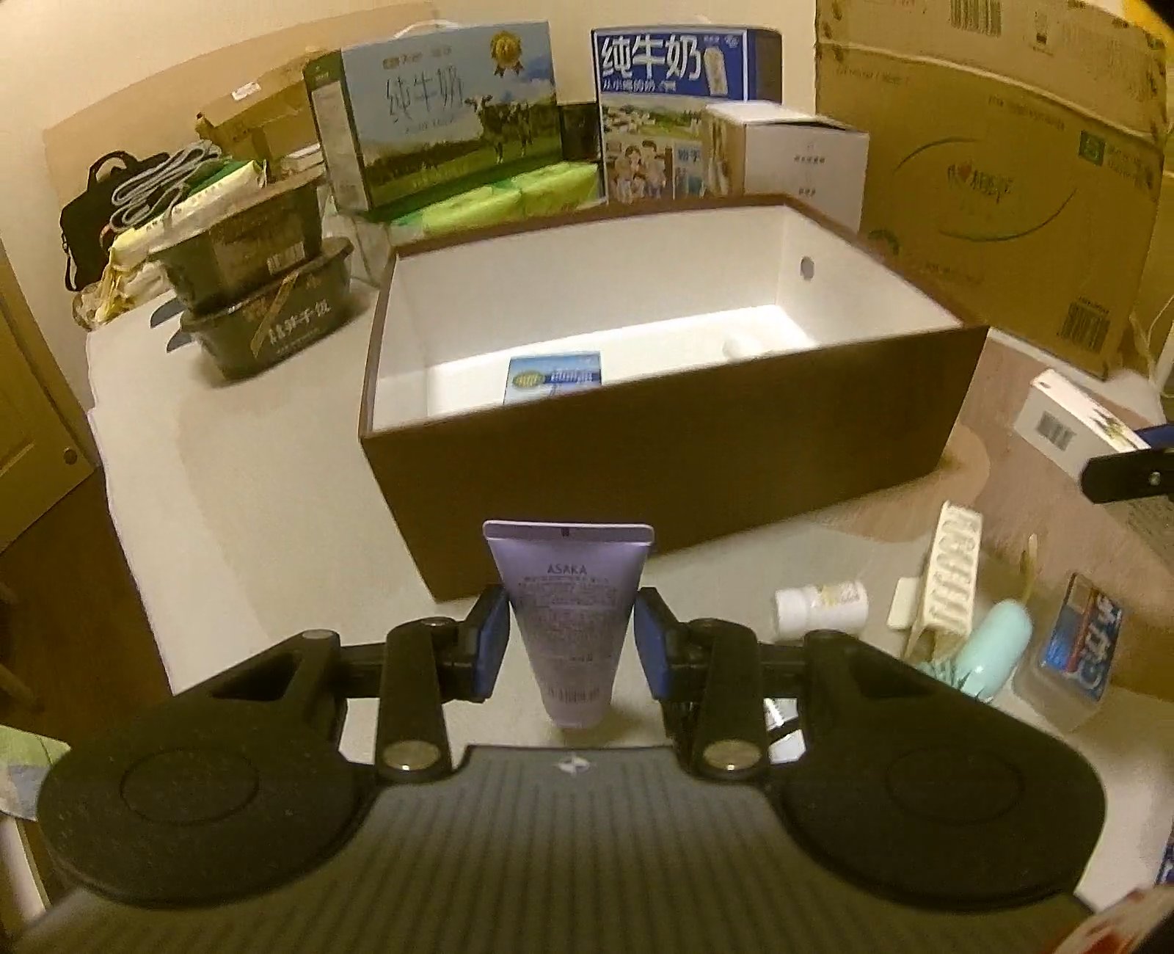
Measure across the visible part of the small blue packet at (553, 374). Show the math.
True size ≈ 6.4 cm
Endpoints: (506, 381), (600, 368)
Size in pixels = √((600 - 506)² + (381 - 368)²) = 95 px
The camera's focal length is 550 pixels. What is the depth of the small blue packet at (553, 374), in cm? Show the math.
Distance = focal length × true size / size in pixels = 550 × 6.4 / 95 = 37.1 cm
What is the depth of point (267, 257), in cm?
46.2
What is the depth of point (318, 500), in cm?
35.8
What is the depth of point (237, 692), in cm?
7.2
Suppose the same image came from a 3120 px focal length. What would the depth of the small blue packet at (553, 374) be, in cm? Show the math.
Distance = focal length × true size / size in pixels = 3120 × 6.4 / 95 = 210.2 cm
